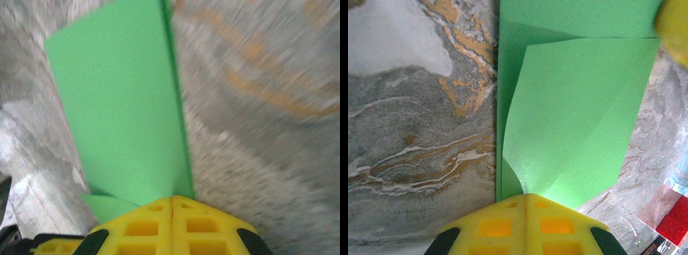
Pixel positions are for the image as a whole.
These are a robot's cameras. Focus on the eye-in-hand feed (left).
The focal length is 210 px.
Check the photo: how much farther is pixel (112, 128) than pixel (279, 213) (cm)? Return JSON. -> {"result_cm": 4.8}
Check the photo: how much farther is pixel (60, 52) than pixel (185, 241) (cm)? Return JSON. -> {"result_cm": 7.0}
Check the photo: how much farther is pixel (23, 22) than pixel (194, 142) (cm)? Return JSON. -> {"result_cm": 7.6}
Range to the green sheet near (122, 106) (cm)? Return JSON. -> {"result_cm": 9.9}
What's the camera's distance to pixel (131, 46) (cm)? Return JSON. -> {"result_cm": 8.4}
